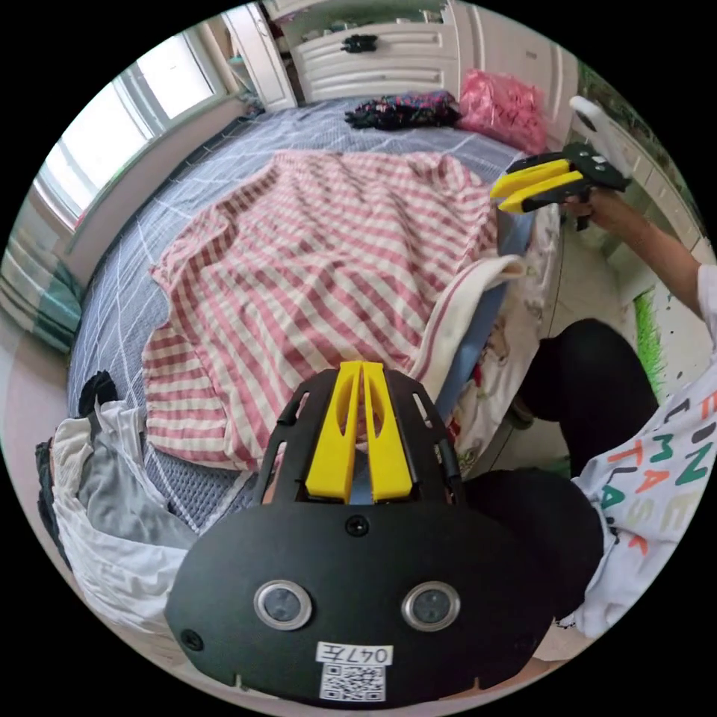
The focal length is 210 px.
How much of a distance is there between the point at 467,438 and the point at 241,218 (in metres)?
0.56

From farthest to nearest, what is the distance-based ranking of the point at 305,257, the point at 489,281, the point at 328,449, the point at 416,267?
the point at 305,257
the point at 416,267
the point at 489,281
the point at 328,449

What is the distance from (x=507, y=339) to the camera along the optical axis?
219 millimetres

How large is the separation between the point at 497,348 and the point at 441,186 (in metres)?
0.32

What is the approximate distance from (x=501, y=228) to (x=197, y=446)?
524 millimetres

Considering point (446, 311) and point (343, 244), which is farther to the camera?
point (343, 244)

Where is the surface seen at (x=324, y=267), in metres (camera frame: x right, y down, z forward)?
(-0.044, -0.118, 0.240)

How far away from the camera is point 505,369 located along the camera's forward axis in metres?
0.21

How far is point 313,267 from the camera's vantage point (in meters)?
0.25

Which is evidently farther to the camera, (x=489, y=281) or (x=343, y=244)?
(x=343, y=244)

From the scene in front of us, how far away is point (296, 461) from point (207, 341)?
261 millimetres

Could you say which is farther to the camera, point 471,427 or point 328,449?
point 471,427

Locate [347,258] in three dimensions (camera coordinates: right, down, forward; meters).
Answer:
(-0.016, -0.135, 0.251)

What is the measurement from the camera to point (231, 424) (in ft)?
0.64

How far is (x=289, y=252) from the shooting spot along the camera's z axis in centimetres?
28.7

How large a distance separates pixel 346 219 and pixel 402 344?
9.42 inches

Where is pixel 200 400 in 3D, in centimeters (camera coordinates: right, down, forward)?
(-20.2, 4.6, 21.8)

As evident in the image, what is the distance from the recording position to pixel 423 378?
0.595 feet

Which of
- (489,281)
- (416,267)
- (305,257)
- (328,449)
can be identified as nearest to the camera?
(328,449)

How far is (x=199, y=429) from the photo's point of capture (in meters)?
0.20

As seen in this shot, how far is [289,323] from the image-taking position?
21.2 cm

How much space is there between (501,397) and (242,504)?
0.32 metres

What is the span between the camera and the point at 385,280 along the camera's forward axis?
226 millimetres
